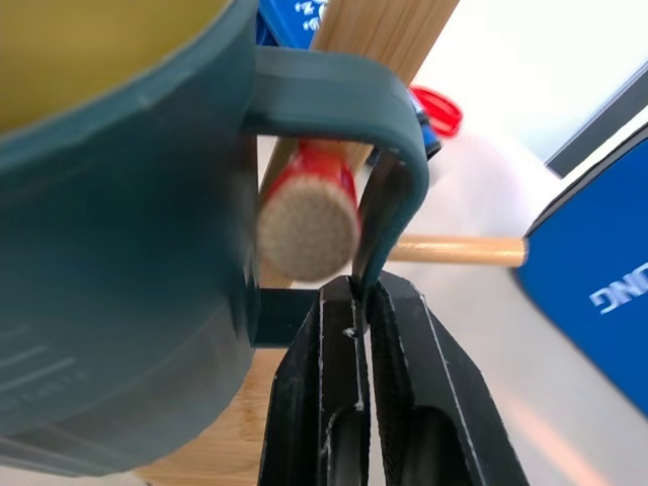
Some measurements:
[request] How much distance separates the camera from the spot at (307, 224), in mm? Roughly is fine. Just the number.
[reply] 75
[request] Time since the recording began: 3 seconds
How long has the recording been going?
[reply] 3 seconds
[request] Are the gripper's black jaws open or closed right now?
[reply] Closed, on the handle
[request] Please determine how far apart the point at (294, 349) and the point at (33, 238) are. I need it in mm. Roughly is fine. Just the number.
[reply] 42
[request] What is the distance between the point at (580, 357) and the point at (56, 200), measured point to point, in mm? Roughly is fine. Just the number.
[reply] 359
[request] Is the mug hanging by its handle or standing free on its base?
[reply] The mug is hanging, with a wooden peg passing through its handle.
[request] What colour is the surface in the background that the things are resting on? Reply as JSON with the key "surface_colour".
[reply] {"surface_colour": "white"}
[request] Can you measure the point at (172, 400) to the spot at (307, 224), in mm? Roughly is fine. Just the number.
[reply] 45
